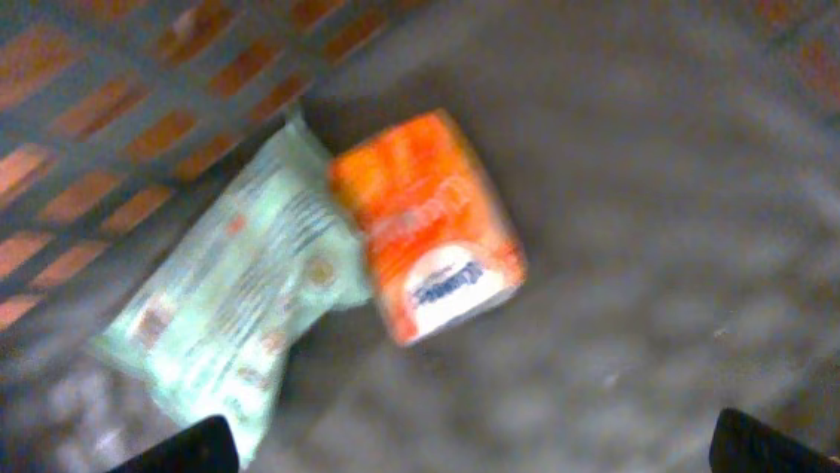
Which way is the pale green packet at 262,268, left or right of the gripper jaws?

Left, I think.

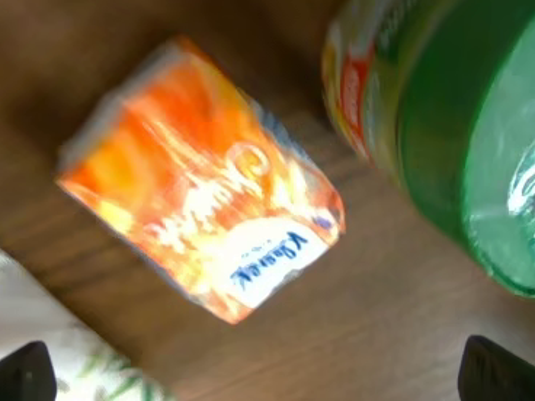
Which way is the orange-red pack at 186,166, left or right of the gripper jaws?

Left, I think.

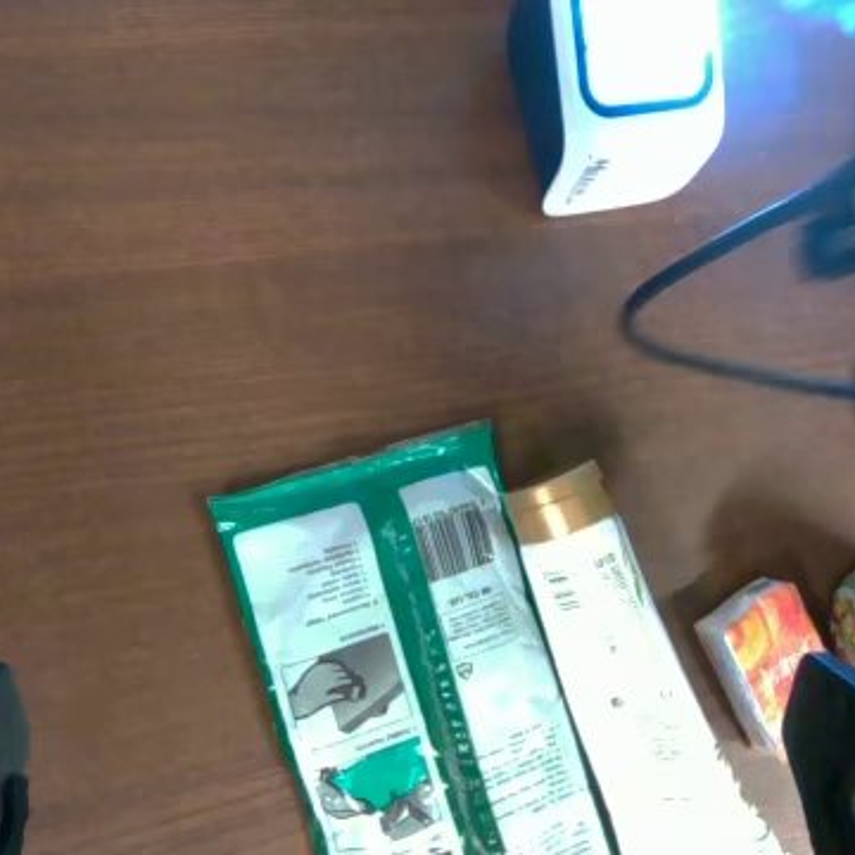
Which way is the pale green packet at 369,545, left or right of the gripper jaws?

Left, I think.

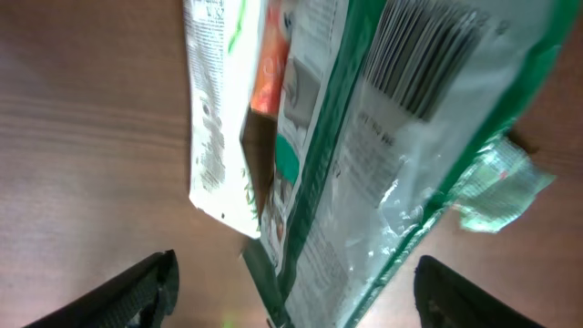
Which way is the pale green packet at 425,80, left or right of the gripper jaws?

Right, I think.

